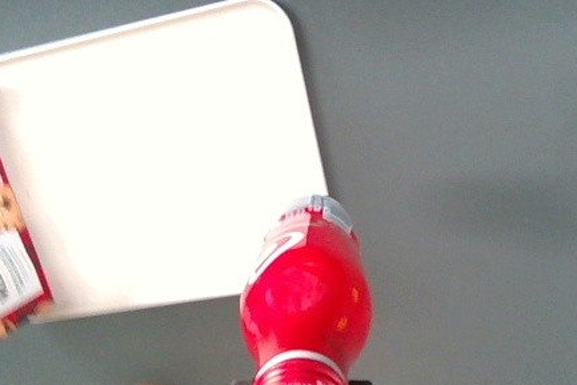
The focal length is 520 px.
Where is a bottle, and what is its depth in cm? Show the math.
Pixel: (305, 305)
Endpoints: (245, 338), (365, 338)
Size in the image = 365 - 245 = 120 px
Actual size: about 4.2 cm
Depth = focal length * actual size / size in the image = 520 * 4.2 / 120 = 18.2 cm
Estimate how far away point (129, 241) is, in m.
0.50
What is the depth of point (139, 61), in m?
0.45
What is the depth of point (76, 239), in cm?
50.7
